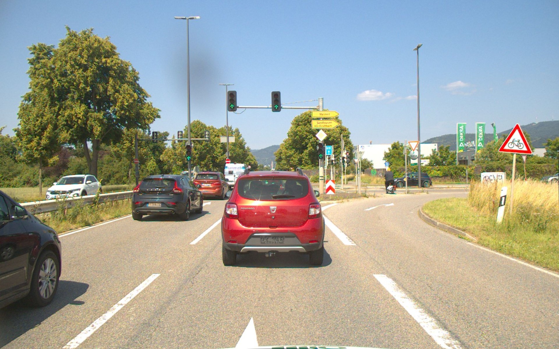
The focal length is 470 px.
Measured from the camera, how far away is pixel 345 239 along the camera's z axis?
11.0 m

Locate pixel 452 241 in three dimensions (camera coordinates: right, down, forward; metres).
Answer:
(3.91, 1.54, 10.89)

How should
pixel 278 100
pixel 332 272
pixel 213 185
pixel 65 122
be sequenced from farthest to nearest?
pixel 65 122 → pixel 278 100 → pixel 213 185 → pixel 332 272

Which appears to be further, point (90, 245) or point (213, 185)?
point (213, 185)

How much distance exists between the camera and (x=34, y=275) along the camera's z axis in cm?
503

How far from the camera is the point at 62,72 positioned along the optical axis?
160ft

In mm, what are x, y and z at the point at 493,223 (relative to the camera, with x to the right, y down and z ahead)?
(5159, 1216, 11609)

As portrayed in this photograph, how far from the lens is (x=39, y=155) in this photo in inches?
1628

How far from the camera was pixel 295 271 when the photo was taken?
7.32 metres

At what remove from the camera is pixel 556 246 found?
917cm

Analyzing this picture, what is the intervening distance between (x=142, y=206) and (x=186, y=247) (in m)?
5.14

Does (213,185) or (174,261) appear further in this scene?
(213,185)

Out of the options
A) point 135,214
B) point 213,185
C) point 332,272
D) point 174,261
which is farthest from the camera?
point 213,185

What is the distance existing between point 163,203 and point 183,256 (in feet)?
18.6

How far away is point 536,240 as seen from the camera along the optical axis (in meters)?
10.0

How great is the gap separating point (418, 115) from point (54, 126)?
33.2 meters

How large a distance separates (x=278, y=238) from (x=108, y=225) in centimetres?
794

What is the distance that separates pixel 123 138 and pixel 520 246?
5654 centimetres

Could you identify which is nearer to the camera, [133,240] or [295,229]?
[295,229]

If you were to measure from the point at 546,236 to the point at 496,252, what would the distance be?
6.73 ft

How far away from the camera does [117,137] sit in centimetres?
6026

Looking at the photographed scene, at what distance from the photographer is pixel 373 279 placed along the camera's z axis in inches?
269

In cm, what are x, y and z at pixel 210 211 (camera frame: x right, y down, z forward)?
(-293, 154, 1880)
